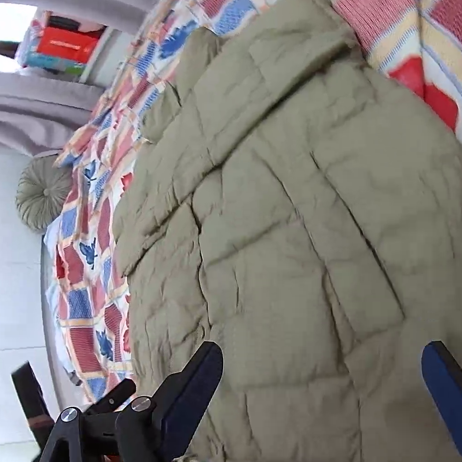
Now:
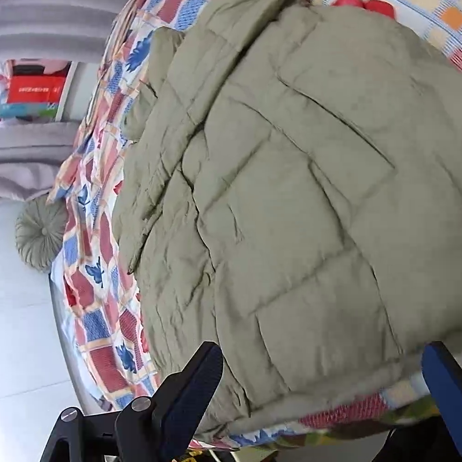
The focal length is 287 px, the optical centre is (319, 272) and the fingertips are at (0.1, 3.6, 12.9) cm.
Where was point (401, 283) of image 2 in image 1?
[380, 426]
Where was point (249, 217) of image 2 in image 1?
[252, 295]
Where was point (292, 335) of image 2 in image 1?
[275, 424]
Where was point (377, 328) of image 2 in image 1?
[350, 447]
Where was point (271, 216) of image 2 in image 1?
[274, 308]
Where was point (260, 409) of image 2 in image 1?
[234, 460]
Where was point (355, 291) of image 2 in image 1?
[339, 412]
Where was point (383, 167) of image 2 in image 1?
[394, 312]
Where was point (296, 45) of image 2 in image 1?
[338, 120]
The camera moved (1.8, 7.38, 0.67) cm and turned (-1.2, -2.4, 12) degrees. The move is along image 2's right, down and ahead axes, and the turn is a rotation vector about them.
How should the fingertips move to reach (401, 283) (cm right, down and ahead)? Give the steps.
In image 1: (380, 426)
Lens distortion: too large to triangulate
Estimated depth ≈ 15.2 cm
Right of the camera = (x - centre x) * depth / focal length = (401 - 319) * 15.2 / 287 = 4.3 cm
Down from the camera = (y - centre y) * depth / focal length = (283 - 272) * 15.2 / 287 = 0.6 cm
From the fingertips = (right, down, depth) - fingertips = (4.3, 0.6, 15.2) - (0.1, 3.6, 12.9) = (4.2, -3.0, 2.3) cm
Between the fingers? no
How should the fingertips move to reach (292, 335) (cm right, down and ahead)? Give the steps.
In image 1: (275, 424)
Lens distortion: too large to triangulate
Estimated depth ≈ 19.7 cm
Right of the camera ≈ -1.9 cm
Down from the camera ≈ 4.5 cm
From the fingertips = (right, down, depth) - fingertips = (-1.9, 4.5, 19.7) - (0.1, 3.6, 12.9) = (-2.0, 0.9, 6.8) cm
Between the fingers? no
